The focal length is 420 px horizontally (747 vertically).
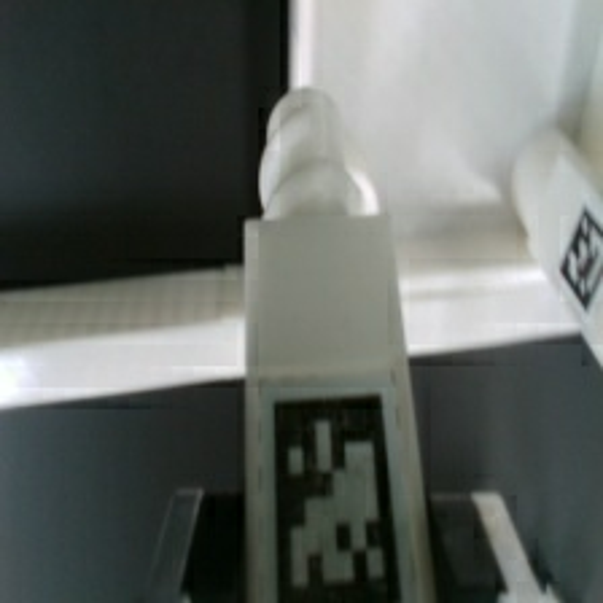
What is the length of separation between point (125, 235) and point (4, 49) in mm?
69

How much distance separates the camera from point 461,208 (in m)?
0.241

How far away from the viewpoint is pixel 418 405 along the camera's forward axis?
0.937 feet

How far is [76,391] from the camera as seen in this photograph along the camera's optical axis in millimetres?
212

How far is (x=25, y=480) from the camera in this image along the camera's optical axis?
26.3cm

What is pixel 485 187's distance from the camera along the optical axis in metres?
0.238

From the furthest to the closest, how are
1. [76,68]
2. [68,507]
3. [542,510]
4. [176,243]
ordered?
1. [542,510]
2. [68,507]
3. [176,243]
4. [76,68]

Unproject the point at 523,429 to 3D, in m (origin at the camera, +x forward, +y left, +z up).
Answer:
(0.306, -0.156, -0.054)

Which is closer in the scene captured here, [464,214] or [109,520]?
[464,214]

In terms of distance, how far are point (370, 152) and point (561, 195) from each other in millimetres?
92

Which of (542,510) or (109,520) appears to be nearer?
(109,520)

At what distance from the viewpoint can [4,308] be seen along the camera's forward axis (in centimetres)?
21.4

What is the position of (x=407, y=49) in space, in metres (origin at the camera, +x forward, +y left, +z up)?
(0.209, -0.050, 0.068)

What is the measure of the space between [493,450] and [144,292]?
0.245 metres

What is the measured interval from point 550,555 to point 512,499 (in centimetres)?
6.4

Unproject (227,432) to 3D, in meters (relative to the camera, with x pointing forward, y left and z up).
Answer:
(0.272, 0.050, -0.049)

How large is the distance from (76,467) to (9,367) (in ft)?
0.246

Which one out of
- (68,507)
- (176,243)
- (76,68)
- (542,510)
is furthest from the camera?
(542,510)

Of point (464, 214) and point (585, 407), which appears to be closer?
point (464, 214)

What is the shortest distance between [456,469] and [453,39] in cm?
17.7

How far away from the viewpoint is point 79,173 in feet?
0.692

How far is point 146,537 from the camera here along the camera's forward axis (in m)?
0.291

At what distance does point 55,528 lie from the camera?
27.8 centimetres
